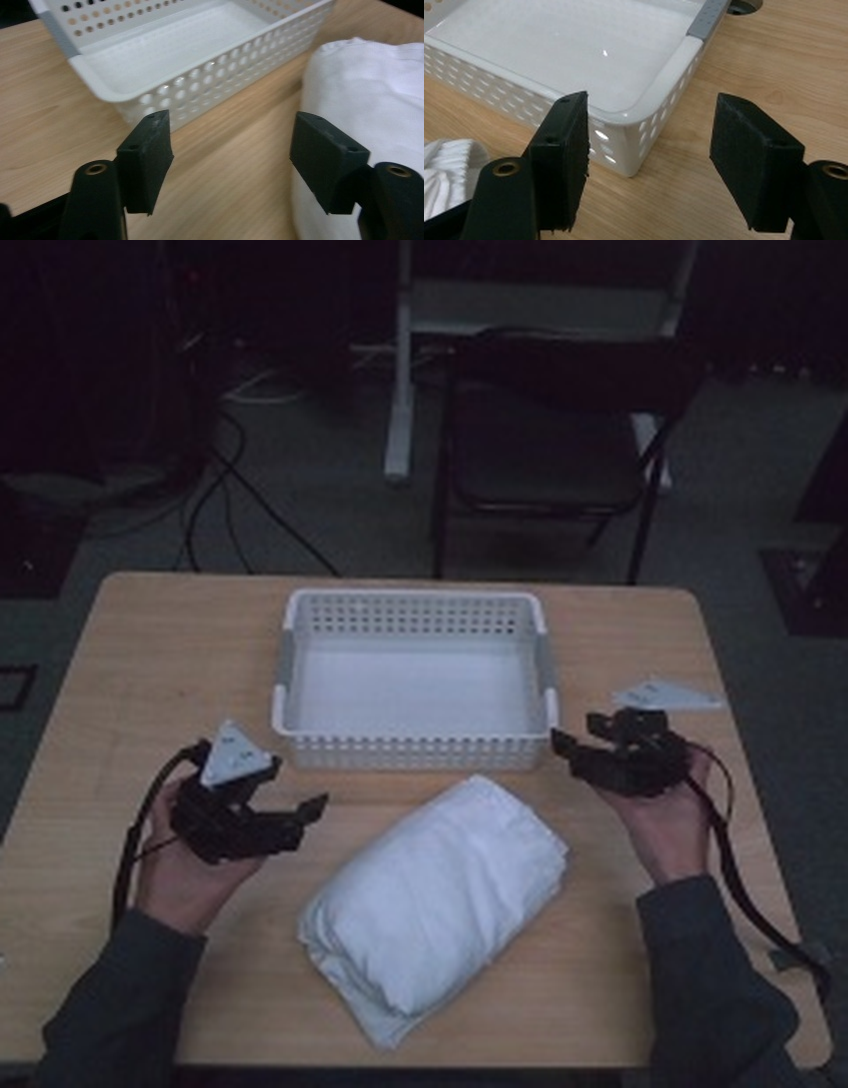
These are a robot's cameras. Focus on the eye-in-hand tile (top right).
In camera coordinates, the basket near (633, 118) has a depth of 13.2 cm.
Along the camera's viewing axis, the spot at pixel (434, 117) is 23.8 cm out.
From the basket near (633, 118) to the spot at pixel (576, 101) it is 4.2 cm.
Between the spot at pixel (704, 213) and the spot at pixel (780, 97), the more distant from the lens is the spot at pixel (780, 97).
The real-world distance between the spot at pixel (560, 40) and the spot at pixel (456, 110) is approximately 10.8 cm.
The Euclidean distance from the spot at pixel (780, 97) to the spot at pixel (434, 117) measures 27.3 cm.
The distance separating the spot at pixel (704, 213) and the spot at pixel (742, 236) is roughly 2.3 cm.
